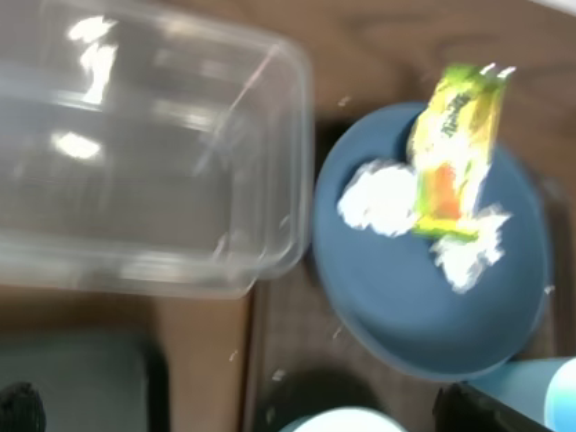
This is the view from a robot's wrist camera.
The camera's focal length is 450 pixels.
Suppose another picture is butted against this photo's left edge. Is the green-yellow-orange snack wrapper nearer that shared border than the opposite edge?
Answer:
no
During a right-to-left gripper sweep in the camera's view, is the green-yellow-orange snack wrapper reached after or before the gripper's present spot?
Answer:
before
